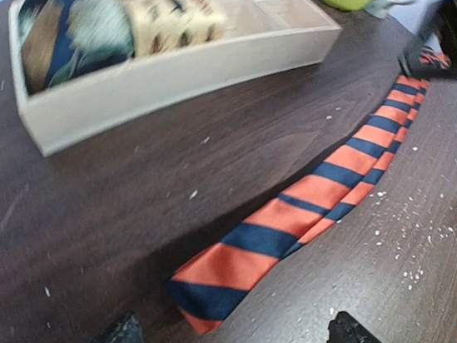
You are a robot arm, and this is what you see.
The small roll doesn't move. Which way, right or left, does the wooden tray at <278, 32> need to travel in the image to reach it?
Left
Considering only down and up in the image, which one backs the gripper off from the wooden tray at <278, 32>?
Down
Is a 10 cm forward movement of the gripper going to undershoot the wooden tray at <278, 32> with the fingertips?
Yes
